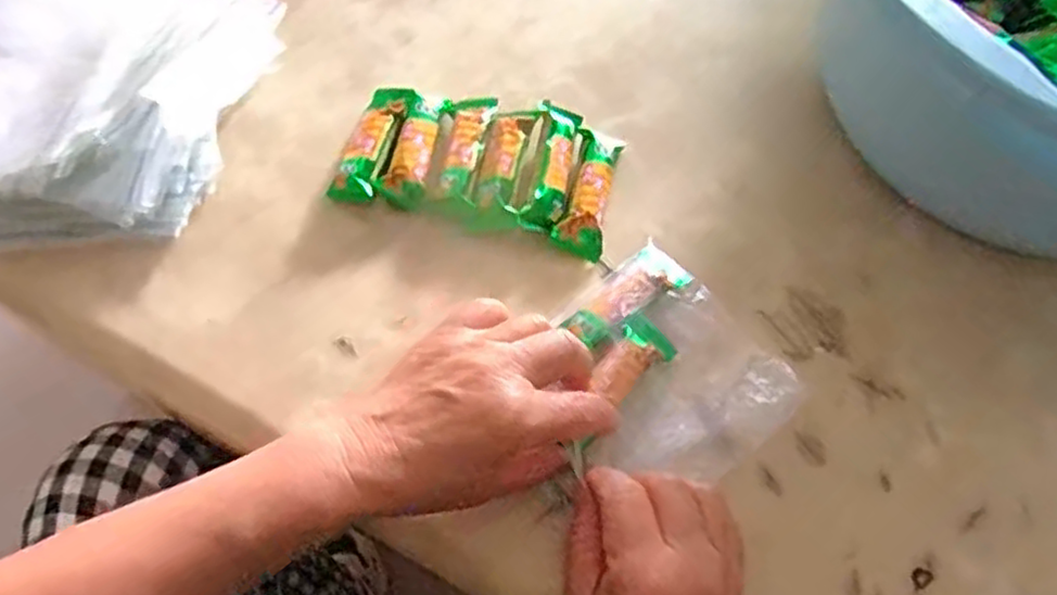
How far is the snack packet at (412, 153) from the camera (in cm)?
46.9
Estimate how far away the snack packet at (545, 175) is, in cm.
46.3
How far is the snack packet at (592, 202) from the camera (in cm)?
45.6
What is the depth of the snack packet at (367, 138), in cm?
47.4
